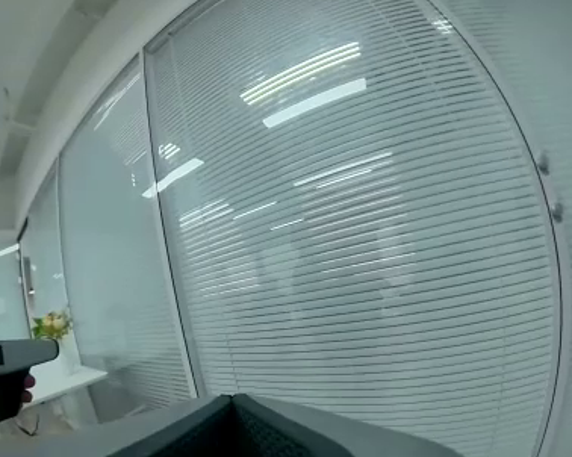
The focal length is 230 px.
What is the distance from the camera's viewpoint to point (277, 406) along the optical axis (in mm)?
76

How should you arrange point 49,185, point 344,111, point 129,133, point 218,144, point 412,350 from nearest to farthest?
point 412,350
point 344,111
point 218,144
point 129,133
point 49,185

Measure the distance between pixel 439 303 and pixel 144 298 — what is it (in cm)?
84.6

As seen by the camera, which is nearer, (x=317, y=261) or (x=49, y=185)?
(x=317, y=261)

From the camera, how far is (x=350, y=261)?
0.490 m

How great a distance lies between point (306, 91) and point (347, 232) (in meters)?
0.355

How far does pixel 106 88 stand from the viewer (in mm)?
871

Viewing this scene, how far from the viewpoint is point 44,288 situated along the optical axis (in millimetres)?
965

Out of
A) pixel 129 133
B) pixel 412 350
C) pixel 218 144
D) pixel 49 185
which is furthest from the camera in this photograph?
pixel 49 185

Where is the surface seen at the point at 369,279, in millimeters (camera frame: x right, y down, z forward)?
(180, 102, 474)

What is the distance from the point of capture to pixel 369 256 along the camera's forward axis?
0.477 m

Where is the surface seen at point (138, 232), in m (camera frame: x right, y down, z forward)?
(-0.507, -0.003, 0.694)

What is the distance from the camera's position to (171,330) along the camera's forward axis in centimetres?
61.5

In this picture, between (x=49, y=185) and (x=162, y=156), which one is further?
(x=49, y=185)

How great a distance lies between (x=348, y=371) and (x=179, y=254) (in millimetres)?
562

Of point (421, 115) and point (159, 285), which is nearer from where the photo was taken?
point (421, 115)

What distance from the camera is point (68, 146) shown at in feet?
3.132

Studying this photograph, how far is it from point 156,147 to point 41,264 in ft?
4.261

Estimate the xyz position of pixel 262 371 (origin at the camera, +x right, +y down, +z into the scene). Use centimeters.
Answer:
(-5.2, 37.7, 52.8)

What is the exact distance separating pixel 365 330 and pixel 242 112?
62.3 centimetres

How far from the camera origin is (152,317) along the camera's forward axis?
645mm

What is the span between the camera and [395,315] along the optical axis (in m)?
0.451

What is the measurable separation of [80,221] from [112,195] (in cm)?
31.1
